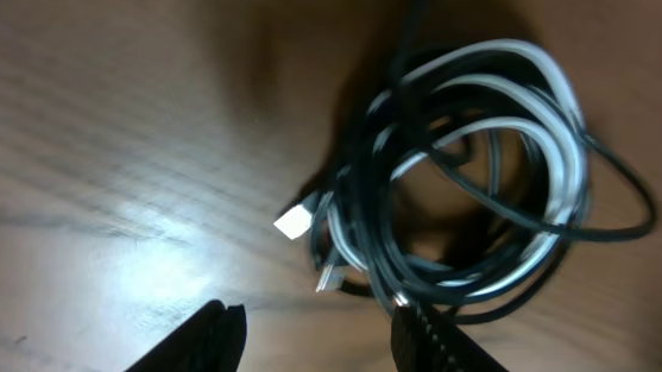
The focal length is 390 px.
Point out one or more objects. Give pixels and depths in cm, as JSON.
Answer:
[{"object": "brown wooden desk", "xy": [67, 115], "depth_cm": 13.5}]

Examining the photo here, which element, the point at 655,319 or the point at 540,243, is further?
the point at 655,319

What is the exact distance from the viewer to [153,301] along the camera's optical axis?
0.166 meters

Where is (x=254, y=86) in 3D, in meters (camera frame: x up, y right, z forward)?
(0.038, -0.029, 0.147)

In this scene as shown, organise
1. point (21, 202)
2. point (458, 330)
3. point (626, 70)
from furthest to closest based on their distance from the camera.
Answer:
point (626, 70) → point (21, 202) → point (458, 330)

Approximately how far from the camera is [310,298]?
0.184 meters

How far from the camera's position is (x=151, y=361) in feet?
0.204

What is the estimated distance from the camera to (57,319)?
0.521 ft

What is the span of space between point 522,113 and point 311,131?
0.262 feet

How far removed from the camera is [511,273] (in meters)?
0.158

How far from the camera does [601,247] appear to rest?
21.6 cm

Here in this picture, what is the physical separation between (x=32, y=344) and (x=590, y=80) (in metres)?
0.273

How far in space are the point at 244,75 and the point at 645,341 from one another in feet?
0.966

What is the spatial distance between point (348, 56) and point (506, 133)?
8.2 cm

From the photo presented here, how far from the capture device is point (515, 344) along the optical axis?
0.226 metres

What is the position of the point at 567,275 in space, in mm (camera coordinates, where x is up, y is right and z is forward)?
(-50, 131, 217)

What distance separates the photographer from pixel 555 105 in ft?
0.472

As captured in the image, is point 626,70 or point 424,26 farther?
point 626,70
